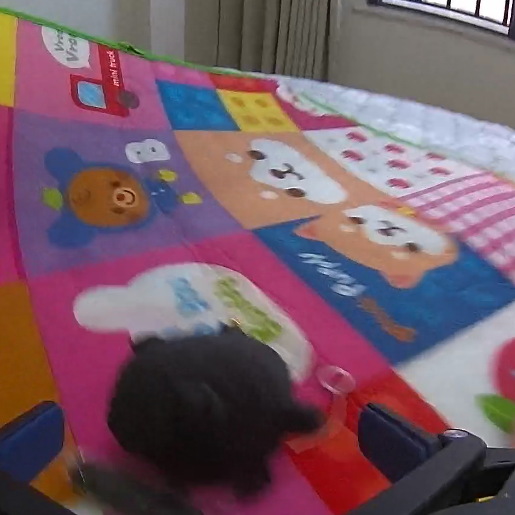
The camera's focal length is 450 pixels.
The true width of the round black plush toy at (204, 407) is 3 in.
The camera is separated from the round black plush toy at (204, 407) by 7 in.
